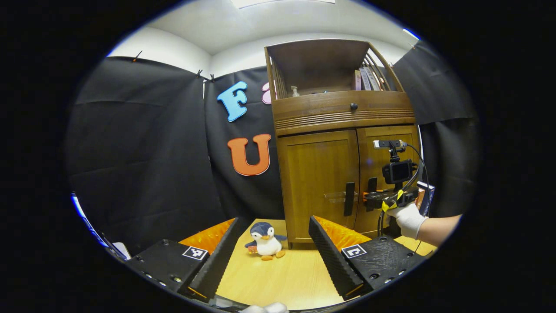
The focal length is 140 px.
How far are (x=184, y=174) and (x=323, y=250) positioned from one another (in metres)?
0.844

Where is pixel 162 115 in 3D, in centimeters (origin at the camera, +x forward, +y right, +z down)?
(60.0, -68.9, -30.1)

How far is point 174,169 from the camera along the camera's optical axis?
648mm

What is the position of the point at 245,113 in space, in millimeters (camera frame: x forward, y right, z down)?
(900, -207, -358)

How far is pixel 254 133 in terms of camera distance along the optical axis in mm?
896

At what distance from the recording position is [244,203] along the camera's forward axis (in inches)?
36.61

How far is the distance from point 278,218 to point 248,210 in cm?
22.5

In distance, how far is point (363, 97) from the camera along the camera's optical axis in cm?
36.1

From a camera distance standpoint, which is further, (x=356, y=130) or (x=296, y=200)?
(x=296, y=200)

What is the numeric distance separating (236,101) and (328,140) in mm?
776

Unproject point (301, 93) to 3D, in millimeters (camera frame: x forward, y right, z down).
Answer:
(734, 155, -443)

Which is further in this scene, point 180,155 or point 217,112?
point 217,112

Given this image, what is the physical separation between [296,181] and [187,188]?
25.58 inches

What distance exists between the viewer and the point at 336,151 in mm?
415

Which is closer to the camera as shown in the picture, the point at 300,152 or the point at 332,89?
the point at 300,152

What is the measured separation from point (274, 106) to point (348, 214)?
0.512 m

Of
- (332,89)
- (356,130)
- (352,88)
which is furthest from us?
(332,89)

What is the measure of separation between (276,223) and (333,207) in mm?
505

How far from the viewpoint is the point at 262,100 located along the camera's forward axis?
876 millimetres

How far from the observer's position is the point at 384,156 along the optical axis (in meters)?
0.371

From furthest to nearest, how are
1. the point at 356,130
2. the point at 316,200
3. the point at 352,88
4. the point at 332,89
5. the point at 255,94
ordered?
the point at 255,94 → the point at 332,89 → the point at 352,88 → the point at 316,200 → the point at 356,130

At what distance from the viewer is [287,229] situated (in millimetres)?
511

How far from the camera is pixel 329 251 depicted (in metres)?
0.079
